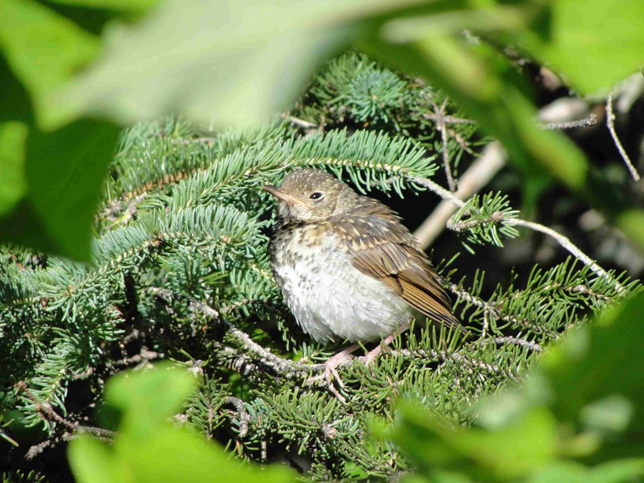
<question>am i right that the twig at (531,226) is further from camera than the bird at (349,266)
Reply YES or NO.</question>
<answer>NO</answer>
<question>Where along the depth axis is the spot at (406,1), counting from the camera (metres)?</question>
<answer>Approximately 0.194 m</answer>
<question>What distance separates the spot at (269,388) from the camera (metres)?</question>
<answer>Approximately 0.388 m</answer>
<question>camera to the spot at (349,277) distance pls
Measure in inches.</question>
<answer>Approximately 18.8 in</answer>
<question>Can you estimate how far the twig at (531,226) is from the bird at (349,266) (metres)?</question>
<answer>Approximately 0.135 m</answer>
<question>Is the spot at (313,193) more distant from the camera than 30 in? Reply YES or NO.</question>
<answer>NO</answer>
